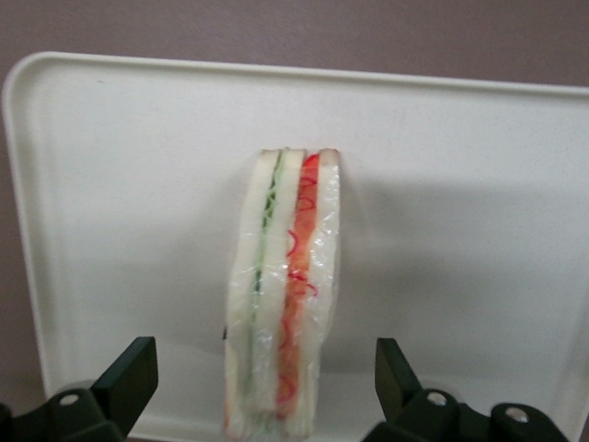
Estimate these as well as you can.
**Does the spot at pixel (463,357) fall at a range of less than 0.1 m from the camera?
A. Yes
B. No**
B.

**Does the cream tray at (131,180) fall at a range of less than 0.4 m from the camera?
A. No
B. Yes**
B.

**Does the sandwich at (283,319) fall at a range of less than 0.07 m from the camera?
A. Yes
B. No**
B.

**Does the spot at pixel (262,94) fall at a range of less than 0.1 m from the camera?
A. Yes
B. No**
B.

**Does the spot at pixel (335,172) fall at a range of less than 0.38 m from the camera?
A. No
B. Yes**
B.

